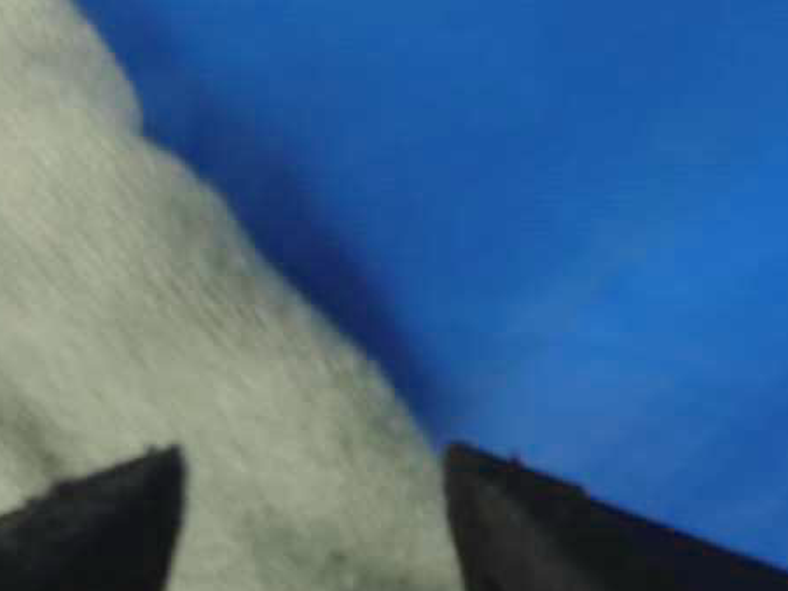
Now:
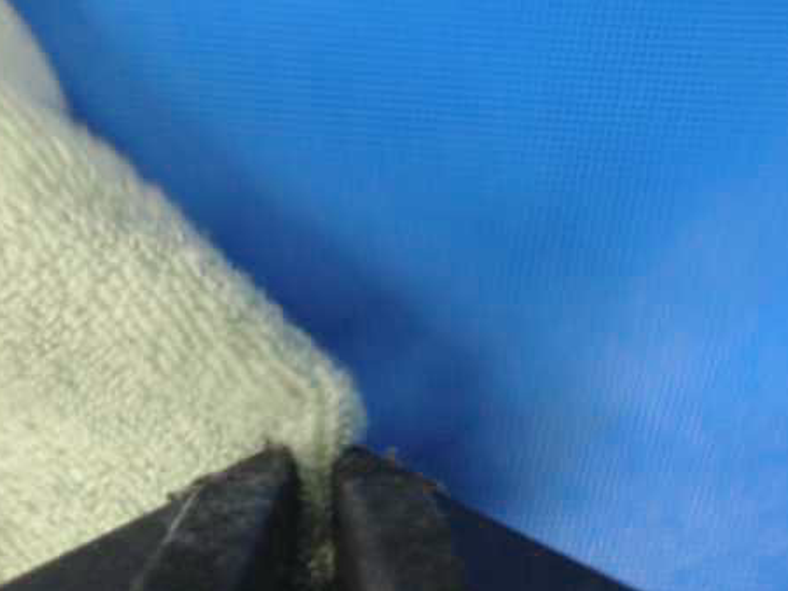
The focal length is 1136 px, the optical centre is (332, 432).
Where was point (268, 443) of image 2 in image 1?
moved
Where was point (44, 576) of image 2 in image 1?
on the gripper
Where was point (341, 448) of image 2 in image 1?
moved
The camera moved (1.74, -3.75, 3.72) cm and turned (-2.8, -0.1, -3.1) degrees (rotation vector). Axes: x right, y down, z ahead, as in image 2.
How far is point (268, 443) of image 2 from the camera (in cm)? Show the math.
Same point in image 1: it moved, so can't triangulate
Depth ~ 15.2 cm
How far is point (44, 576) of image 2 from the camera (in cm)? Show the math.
Same point in image 1: it moves with the camera, so can't triangulate
Depth ~ 10.1 cm
